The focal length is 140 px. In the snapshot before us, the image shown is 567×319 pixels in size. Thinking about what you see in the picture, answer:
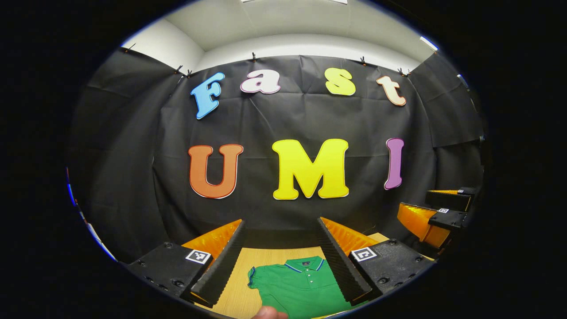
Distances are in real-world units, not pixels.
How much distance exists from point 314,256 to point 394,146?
28.25 inches

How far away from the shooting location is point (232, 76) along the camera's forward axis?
0.730 meters

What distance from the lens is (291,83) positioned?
0.702 m

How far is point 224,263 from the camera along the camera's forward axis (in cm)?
6.7

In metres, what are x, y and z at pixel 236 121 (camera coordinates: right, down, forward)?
(-0.233, -0.239, 0.666)

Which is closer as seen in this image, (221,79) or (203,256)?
(203,256)

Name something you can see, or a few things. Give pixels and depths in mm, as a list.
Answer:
- desk [248,261]: 486 mm

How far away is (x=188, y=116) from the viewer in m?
0.682

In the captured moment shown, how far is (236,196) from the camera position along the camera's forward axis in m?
0.587

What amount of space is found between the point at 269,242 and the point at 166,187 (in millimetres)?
627

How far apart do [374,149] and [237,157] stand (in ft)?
2.147

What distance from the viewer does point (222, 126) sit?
664 mm

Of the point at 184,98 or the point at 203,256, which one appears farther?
the point at 184,98

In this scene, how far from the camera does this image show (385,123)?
58.3 cm

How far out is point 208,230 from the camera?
57.0 cm

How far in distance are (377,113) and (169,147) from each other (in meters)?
1.162

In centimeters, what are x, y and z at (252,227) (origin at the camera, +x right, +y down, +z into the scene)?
(-13.6, 33.4, 57.3)
